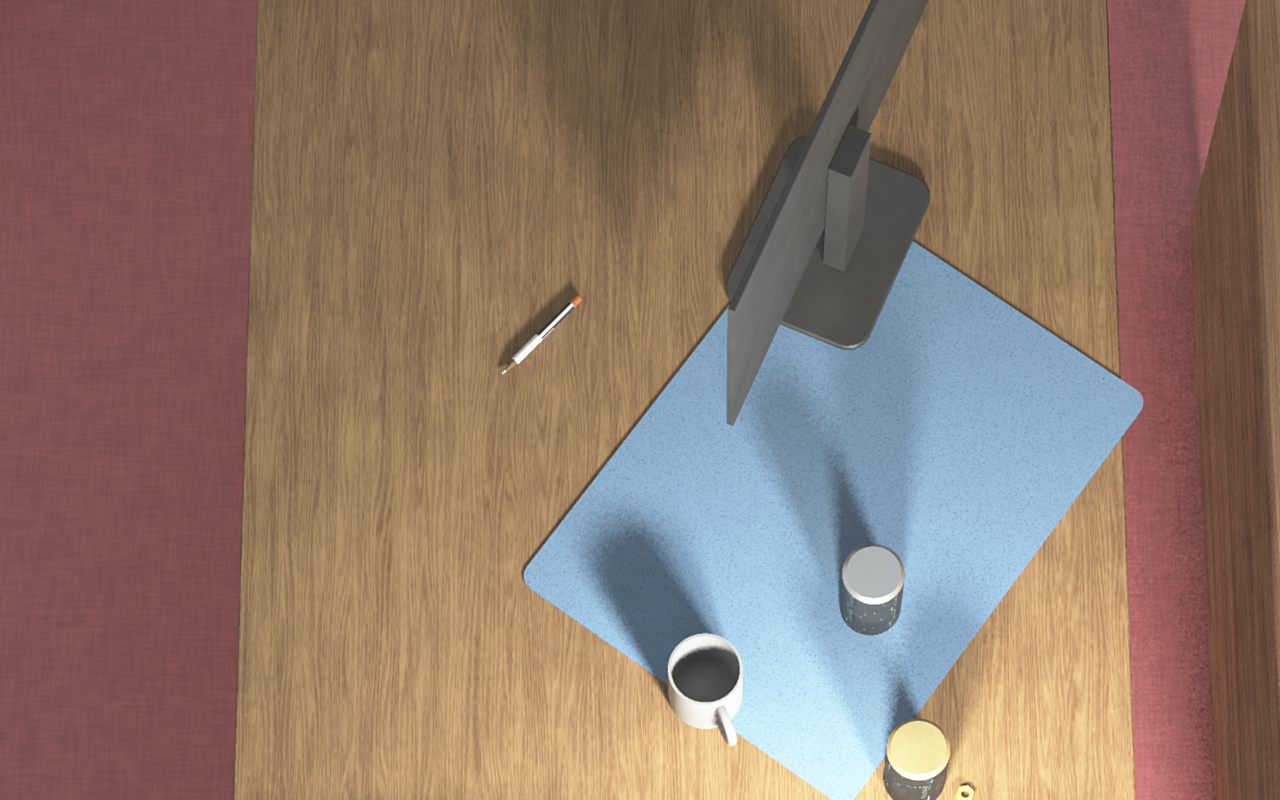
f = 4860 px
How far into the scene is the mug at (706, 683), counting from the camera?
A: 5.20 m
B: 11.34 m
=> A: 5.20 m
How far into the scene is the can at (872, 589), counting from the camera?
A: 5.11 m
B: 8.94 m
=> A: 5.11 m
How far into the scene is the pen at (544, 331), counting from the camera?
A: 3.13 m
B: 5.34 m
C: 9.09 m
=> B: 5.34 m
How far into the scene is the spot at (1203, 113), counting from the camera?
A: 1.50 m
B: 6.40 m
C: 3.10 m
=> B: 6.40 m
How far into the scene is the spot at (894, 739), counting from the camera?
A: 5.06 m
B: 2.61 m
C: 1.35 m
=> A: 5.06 m
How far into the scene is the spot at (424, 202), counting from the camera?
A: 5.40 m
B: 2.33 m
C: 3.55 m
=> A: 5.40 m
